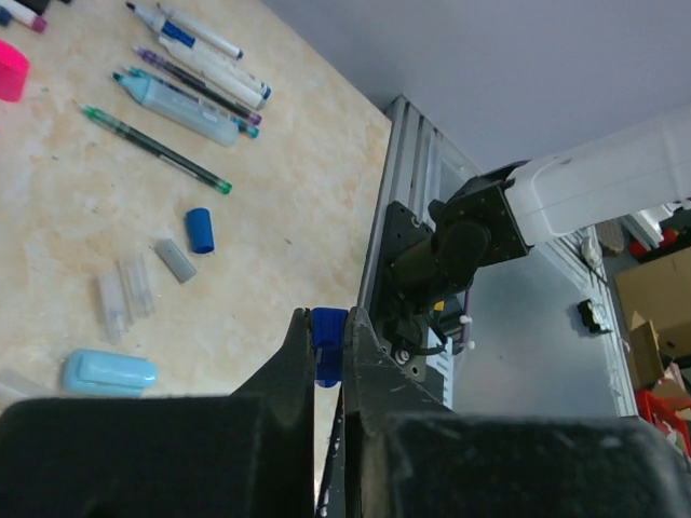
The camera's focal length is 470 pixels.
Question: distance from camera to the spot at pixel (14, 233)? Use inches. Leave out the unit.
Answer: 10.2

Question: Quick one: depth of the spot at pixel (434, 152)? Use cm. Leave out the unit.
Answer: 65.9

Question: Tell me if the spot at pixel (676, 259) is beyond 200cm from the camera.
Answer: yes

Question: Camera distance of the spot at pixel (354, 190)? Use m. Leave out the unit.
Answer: 0.500

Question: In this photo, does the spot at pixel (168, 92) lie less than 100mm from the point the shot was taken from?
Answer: no

